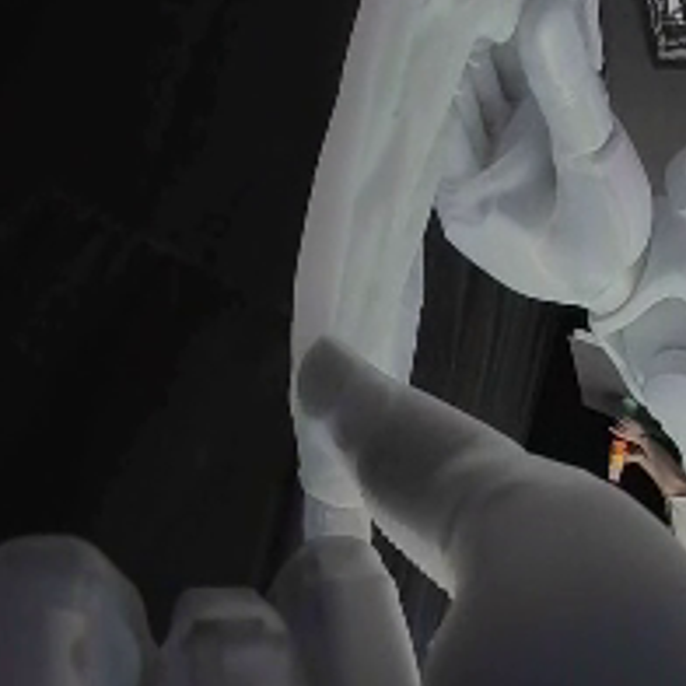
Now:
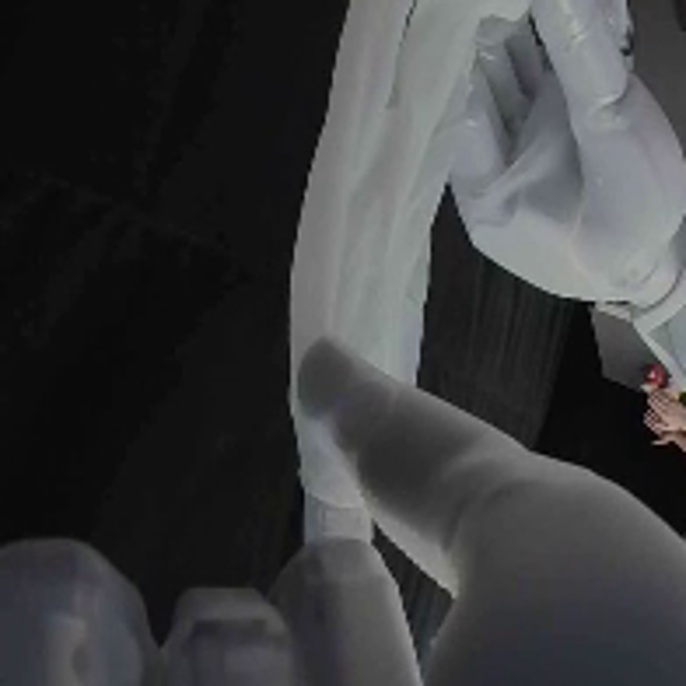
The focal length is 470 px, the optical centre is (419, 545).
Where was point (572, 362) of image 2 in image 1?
[552, 389]
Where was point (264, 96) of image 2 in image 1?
[255, 123]
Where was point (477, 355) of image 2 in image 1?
[458, 382]
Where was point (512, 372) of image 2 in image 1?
[493, 398]
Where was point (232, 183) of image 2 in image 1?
[223, 207]
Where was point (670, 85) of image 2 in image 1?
[640, 118]
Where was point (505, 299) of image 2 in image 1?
[486, 323]
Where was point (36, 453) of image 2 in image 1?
[28, 460]
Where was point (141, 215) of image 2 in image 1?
[135, 234]
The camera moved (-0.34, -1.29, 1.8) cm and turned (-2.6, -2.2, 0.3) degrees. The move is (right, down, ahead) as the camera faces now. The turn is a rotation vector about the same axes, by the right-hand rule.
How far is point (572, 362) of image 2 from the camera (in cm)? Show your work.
In image 1: (552, 389)
Lens distortion: too large to triangulate
Estimated depth ≈ 262.3 cm
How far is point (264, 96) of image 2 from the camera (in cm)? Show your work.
In image 1: (255, 123)
Lens distortion: too large to triangulate
Estimated depth ≈ 50.0 cm
